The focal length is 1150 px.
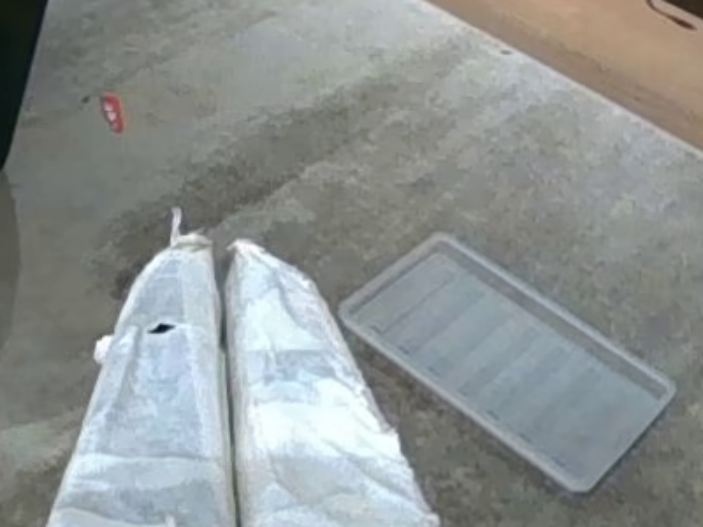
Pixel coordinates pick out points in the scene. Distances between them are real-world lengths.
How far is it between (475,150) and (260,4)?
0.344 metres

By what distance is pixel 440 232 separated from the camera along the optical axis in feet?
3.951

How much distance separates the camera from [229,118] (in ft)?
4.161

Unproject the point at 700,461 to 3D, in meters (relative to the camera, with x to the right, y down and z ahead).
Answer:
(0.295, 0.175, 1.066)

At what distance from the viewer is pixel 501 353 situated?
109.5 centimetres

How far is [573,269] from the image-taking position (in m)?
1.218

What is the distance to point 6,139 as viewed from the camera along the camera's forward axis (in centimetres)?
106.1

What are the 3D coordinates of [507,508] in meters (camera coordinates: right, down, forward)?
(0.121, 0.201, 0.964)

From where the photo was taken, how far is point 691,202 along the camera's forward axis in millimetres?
1360

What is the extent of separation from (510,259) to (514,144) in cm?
20.2

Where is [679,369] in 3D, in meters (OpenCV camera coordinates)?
(0.296, 0.102, 1.145)

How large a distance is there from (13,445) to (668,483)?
55.8 cm

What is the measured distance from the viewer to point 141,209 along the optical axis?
1118mm

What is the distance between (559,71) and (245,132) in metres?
0.459

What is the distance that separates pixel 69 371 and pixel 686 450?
21.46 inches

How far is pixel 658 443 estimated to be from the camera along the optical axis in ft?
3.500

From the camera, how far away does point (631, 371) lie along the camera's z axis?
3.681ft
